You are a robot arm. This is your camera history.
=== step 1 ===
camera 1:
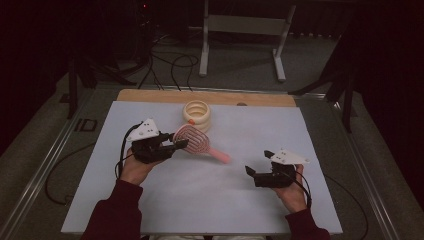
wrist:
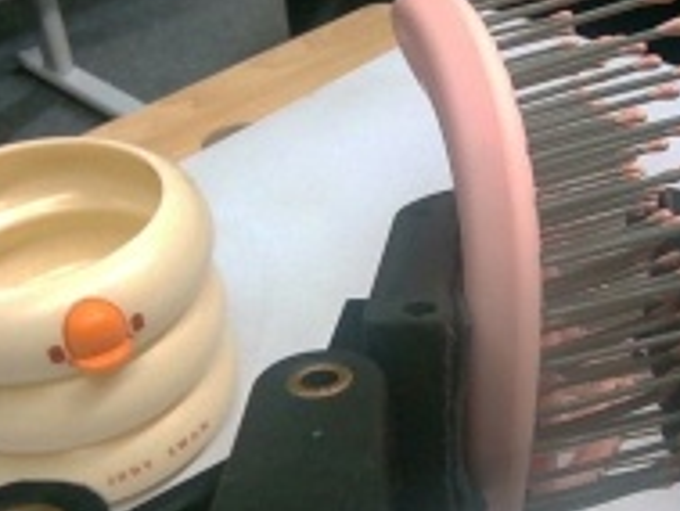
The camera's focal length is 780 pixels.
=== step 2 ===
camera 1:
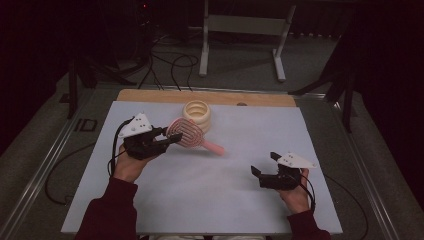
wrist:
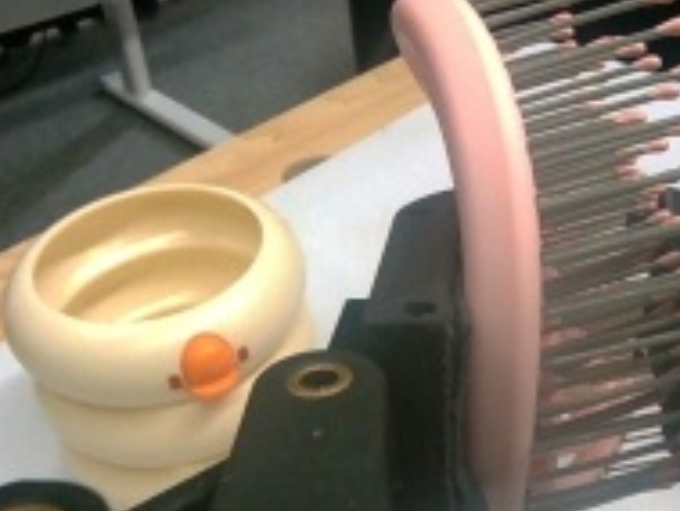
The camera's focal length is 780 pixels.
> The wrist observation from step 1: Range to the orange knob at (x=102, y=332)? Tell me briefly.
240 mm, roughly.
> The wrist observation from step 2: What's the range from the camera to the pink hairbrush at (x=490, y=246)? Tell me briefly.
Maybe 76 mm.
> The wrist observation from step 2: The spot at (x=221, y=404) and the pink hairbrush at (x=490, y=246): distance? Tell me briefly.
About 221 mm.
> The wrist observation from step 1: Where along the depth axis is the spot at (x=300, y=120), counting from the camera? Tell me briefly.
Depth: 502 mm.
